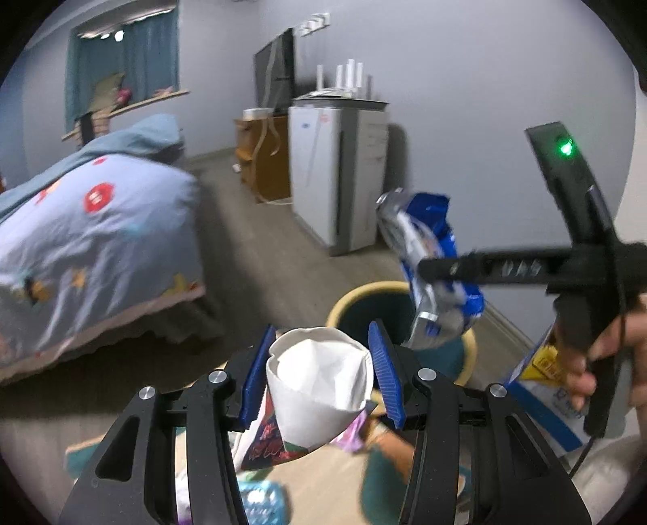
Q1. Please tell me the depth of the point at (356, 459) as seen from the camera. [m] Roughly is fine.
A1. 0.25

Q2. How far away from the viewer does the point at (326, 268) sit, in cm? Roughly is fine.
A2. 93

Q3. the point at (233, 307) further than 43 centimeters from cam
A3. yes

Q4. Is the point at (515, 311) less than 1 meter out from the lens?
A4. yes

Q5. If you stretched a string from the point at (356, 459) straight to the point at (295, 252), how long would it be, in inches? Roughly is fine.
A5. 33

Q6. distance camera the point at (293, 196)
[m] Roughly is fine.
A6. 1.14

